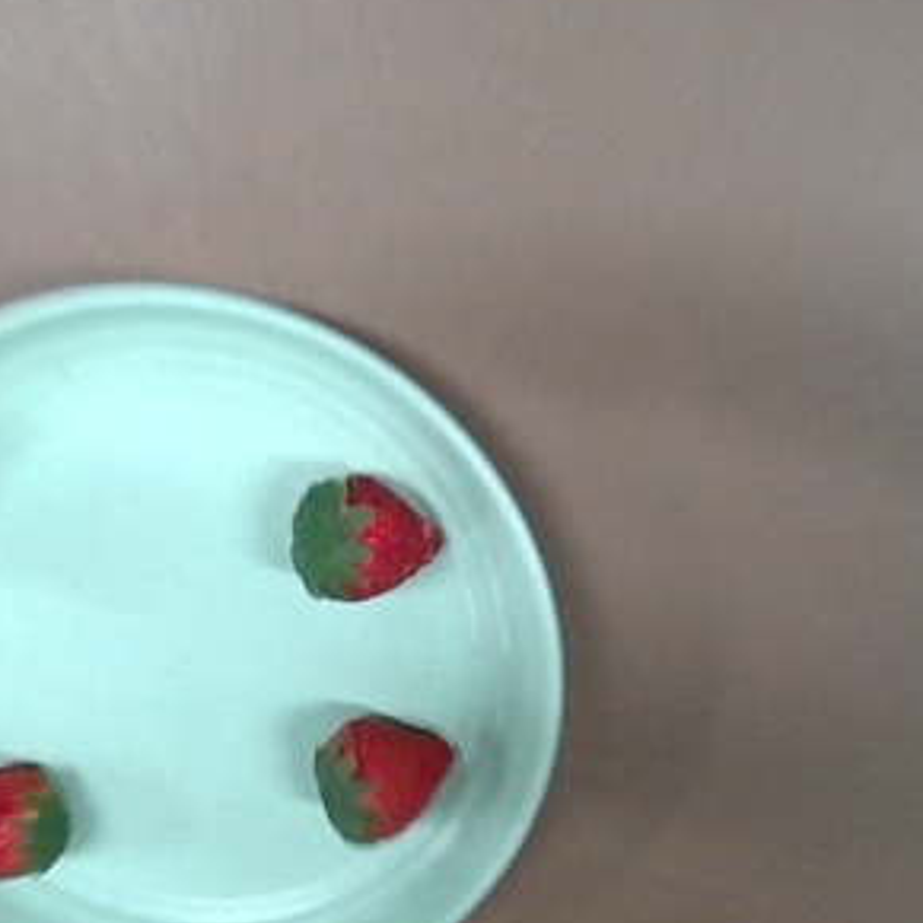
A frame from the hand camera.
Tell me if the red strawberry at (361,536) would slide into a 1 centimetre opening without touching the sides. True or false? False
